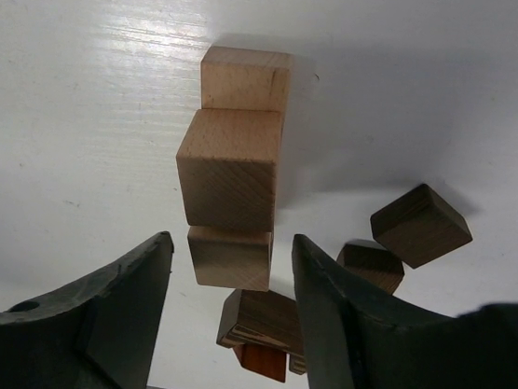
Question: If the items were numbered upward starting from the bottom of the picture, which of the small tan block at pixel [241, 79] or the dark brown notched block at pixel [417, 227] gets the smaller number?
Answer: the dark brown notched block

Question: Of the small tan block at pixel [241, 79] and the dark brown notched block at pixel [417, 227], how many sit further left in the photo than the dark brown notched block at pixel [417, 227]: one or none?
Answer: one

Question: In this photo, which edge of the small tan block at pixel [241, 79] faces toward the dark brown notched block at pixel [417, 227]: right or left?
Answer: right

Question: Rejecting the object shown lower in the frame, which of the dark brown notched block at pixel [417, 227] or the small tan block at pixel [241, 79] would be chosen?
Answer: the small tan block

